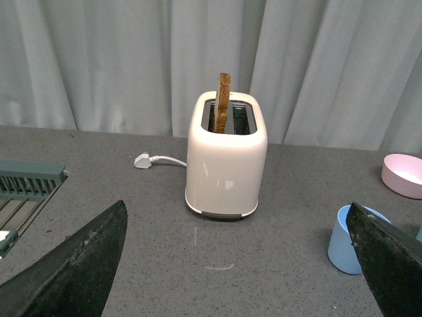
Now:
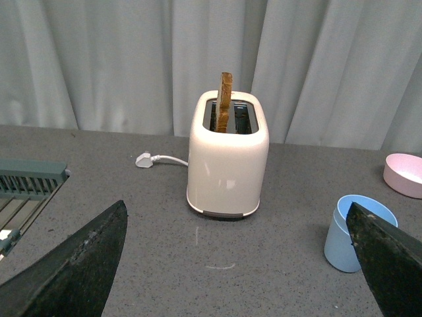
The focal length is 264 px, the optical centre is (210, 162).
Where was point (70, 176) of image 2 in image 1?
[69, 176]
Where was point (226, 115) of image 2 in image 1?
[224, 115]
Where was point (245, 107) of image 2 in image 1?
[243, 108]
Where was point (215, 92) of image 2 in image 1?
[214, 92]
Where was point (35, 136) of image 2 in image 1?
[34, 137]
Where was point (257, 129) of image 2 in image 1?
[255, 130]
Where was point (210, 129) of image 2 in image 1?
[209, 129]
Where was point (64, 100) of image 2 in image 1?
[62, 100]
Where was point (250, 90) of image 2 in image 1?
[248, 91]
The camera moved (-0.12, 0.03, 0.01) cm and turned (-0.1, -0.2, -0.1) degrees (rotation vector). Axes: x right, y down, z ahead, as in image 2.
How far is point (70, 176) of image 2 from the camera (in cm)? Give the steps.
Same point in image 1: (69, 176)
Lens distortion: small
Without the rotation = (69, 176) rotated by (0.1, 0.2, 0.1) degrees = (70, 175)
Disparity in y = 175 - 176 = -1 px, too small to triangulate
Depth: about 56.6 cm
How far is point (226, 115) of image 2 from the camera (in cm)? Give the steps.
Same point in image 1: (224, 115)
Lens distortion: small
Without the rotation = (224, 115) rotated by (0.1, 0.2, 0.1) degrees = (225, 115)
Disparity in x = 225 - 226 = -1 px, too small to triangulate
Depth: about 39.7 cm
